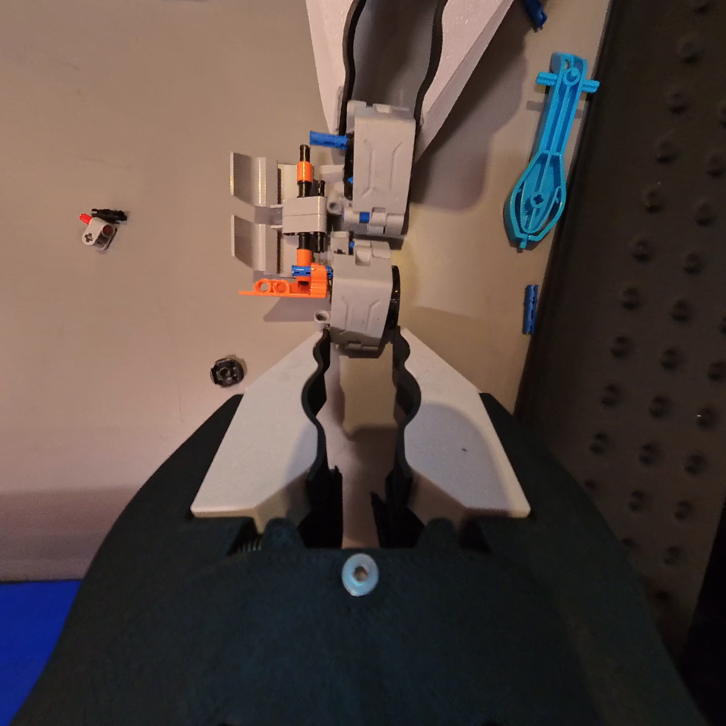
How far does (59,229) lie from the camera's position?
16.7 centimetres

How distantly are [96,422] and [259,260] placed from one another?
5.10 inches

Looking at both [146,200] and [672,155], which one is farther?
[146,200]

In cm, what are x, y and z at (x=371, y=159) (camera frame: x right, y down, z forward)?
(0.4, -8.4, 12.6)

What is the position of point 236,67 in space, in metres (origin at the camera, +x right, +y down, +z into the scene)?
(-0.067, -0.157, 0.162)

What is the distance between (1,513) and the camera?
17.2 cm

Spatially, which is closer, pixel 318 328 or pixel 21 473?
pixel 318 328

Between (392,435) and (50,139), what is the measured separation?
246mm

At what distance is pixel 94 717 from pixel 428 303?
6.30 inches

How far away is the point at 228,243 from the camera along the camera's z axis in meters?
0.164

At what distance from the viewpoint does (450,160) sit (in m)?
0.159

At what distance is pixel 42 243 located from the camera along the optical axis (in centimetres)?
16.8

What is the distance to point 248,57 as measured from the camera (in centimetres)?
16.1

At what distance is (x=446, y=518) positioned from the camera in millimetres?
60

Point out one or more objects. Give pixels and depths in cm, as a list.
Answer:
- brick assembly (362,295): 12.5 cm
- orange fin (283,287): 13.9 cm
- worktop (118,118): 16.4 cm

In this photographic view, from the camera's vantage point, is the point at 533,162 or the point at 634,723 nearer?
the point at 634,723

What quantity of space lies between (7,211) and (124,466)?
155 mm

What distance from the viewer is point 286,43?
6.31 inches
